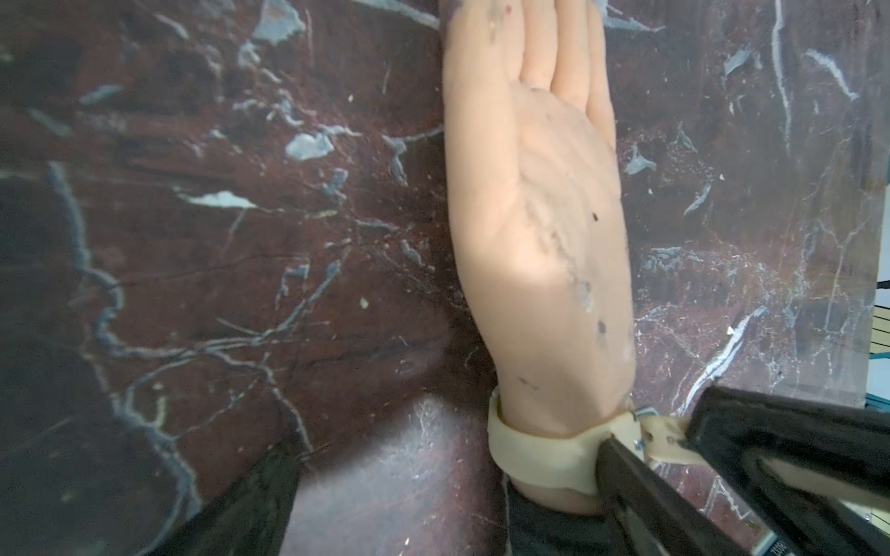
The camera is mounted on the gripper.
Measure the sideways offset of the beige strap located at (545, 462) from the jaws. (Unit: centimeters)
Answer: 3.2 cm to the right, approximately.
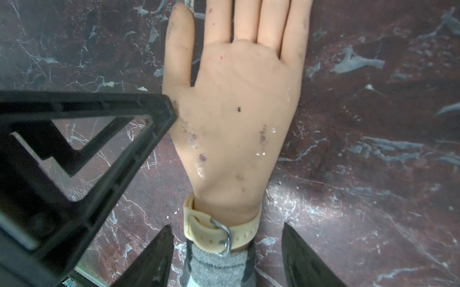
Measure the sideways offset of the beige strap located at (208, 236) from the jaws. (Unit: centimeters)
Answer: 1.1 cm to the left, approximately.
